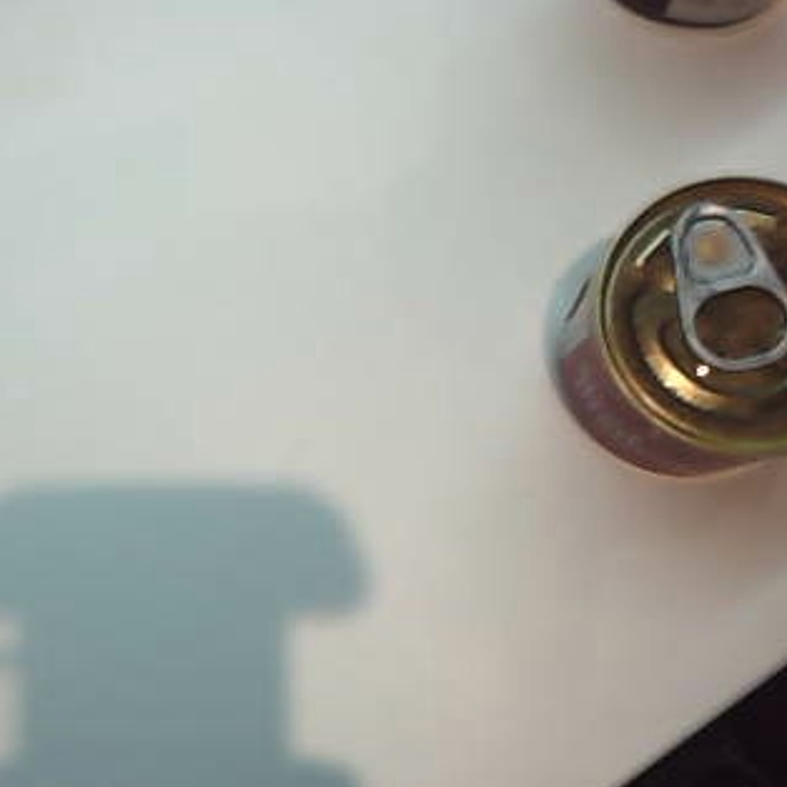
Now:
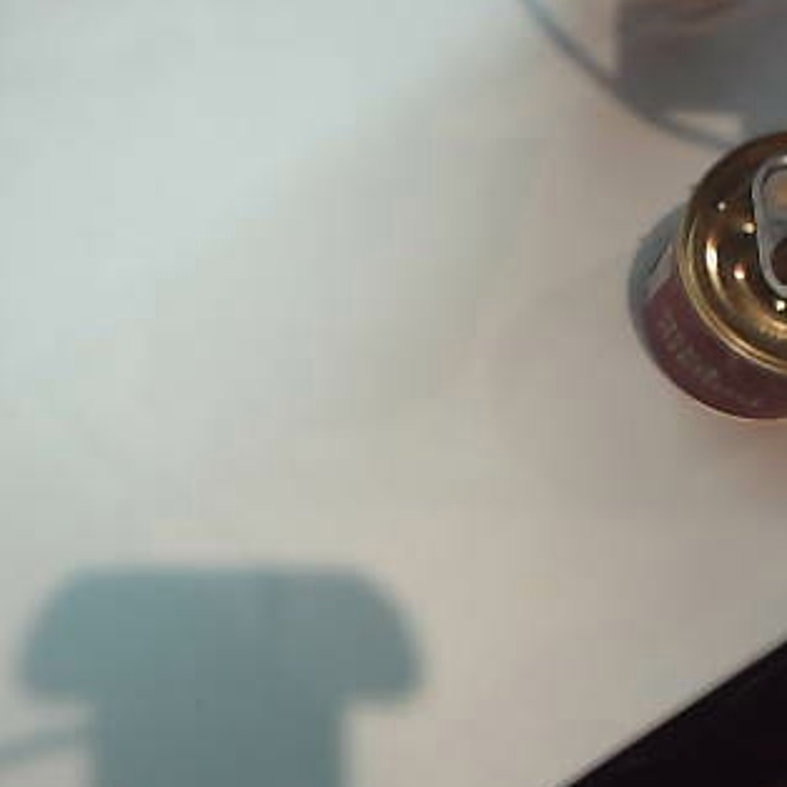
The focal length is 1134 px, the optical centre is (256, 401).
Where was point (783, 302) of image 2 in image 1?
[705, 367]
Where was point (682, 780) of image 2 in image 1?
hidden
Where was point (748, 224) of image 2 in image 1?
[668, 282]
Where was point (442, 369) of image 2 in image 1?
[347, 423]
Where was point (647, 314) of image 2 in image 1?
[564, 369]
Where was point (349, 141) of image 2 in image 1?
[246, 168]
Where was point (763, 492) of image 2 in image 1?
[685, 555]
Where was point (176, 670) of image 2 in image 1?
[62, 759]
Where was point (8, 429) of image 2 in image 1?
out of view
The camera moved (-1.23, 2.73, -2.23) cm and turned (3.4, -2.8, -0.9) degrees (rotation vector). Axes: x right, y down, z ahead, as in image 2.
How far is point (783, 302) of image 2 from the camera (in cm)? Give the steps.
Same point in image 1: (705, 367)
Lens distortion: small
Corrected for the turn = (705, 367) rotated by (-3.4, 2.8, 0.9) degrees = (770, 442)
Parallax in y = 442 - 302 = 140 px
Pixels from centre = 442 - 401 = 41 px
Depth = (focal length * move down - pixels from centre * move ahead) / parallax = (1134 * 2.73 - 41 * (-2.23)) / 140 = (3095.82 - (-91.43)) / 140 = 3187.25 / 140 = 22.8 cm
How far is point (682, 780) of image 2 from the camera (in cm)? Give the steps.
Same point in image 1: hidden, so can't triangulate
Depth: about 78.6 cm
